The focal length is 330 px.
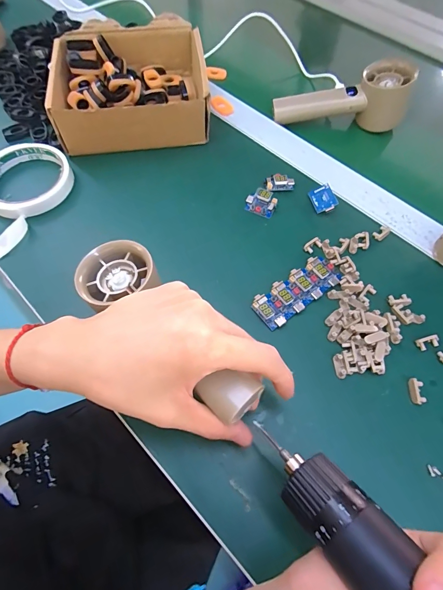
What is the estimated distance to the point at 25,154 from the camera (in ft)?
1.192

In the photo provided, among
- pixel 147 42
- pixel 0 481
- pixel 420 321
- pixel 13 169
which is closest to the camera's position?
pixel 420 321

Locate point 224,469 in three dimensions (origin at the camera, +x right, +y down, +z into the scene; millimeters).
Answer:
(2, 126, 238)

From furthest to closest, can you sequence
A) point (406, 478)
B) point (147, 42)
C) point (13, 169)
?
point (147, 42)
point (13, 169)
point (406, 478)

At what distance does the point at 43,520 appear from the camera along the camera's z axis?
0.976 feet

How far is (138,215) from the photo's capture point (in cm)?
35.6

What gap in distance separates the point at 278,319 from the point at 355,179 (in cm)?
19.6

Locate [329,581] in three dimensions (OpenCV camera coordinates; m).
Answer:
(0.051, 0.136, 0.157)

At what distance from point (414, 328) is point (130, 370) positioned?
0.237m

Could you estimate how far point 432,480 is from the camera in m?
0.231

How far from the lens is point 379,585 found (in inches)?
5.39

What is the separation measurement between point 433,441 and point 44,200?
1.304 feet

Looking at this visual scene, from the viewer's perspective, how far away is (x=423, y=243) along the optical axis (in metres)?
0.325

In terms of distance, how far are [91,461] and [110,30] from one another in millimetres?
478

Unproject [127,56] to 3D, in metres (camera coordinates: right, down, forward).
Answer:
(-0.119, -0.302, 0.417)

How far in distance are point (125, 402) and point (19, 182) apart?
313 millimetres

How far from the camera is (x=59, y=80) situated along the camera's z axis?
365mm

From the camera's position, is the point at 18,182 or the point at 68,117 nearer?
the point at 68,117

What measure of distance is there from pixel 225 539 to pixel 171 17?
521 millimetres

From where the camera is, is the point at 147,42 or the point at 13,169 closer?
the point at 13,169

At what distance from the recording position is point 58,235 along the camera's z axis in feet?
1.122

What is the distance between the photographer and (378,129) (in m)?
0.404

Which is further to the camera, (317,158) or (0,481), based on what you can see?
(317,158)
